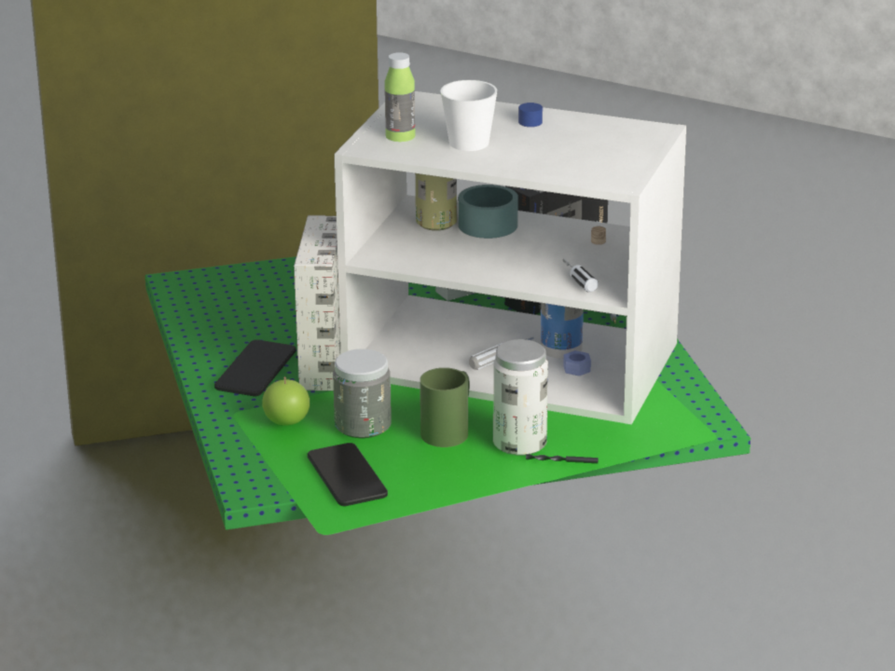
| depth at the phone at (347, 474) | 3.33m. |
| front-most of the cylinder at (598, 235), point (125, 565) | The cylinder at (598, 235). |
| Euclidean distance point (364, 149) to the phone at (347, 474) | 0.48m. |
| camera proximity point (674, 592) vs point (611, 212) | Point (674, 592). |
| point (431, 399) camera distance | 3.38m. |
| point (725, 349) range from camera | 5.30m. |
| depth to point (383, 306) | 3.70m. |
